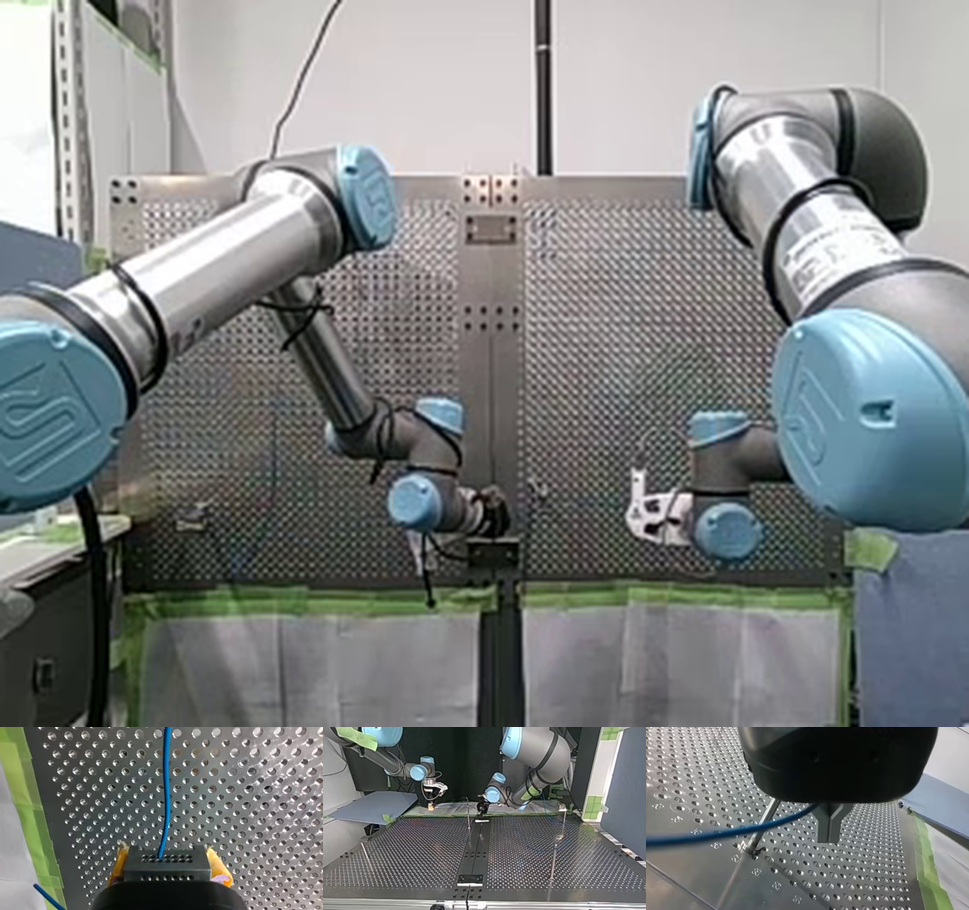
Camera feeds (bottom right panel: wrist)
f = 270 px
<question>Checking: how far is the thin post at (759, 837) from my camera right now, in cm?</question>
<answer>From the viewpoint of this photo, the thin post at (759, 837) is 23.6 cm away.</answer>
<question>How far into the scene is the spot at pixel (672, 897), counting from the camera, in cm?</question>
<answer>Relative to the camera, the spot at pixel (672, 897) sits at a depth of 16.0 cm.</answer>
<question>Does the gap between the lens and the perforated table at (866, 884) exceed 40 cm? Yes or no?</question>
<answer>No.</answer>
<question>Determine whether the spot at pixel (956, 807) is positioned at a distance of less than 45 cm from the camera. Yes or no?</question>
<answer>No.</answer>
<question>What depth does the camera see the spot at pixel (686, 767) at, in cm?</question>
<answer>Relative to the camera, the spot at pixel (686, 767) sits at a depth of 31.0 cm.</answer>
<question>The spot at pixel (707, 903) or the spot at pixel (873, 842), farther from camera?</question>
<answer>Of the pair the spot at pixel (707, 903) and the spot at pixel (873, 842), the one farther out is the spot at pixel (873, 842).</answer>
